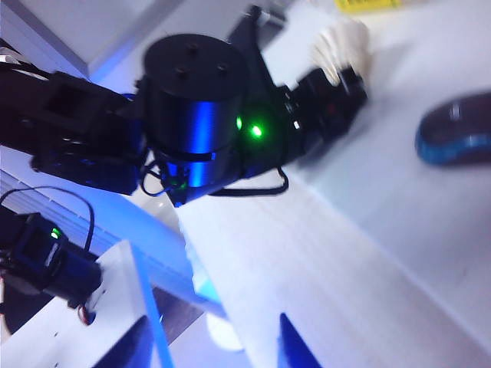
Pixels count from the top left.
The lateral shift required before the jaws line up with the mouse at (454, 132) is 0.145 metres right.
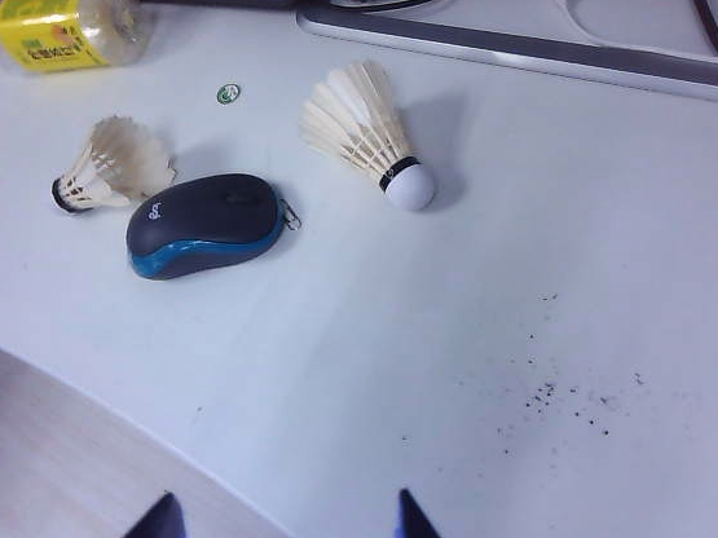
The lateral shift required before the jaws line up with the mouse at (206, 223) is 0.077 metres left.
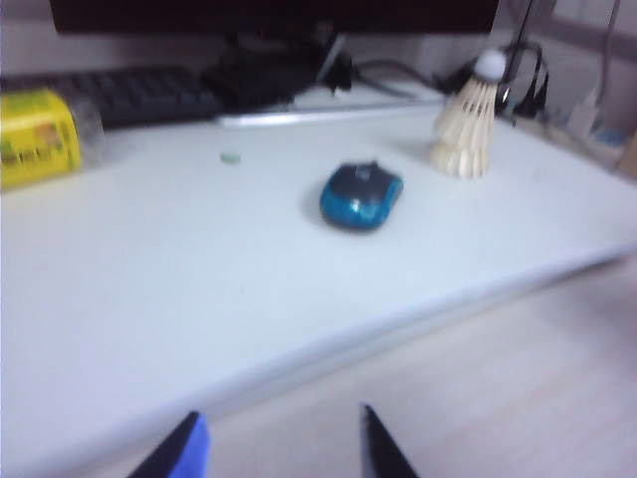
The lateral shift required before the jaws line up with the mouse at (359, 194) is 0.031 metres right.
